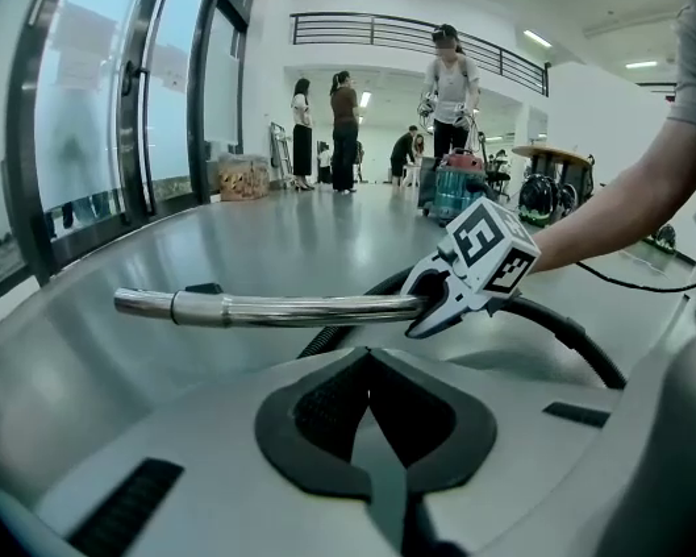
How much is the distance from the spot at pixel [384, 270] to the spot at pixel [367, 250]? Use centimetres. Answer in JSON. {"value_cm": 17.3}
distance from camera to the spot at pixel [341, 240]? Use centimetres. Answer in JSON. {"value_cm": 86.7}
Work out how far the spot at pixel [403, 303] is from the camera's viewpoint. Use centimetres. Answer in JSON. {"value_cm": 26.5}
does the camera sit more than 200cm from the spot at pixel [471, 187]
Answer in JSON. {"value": false}
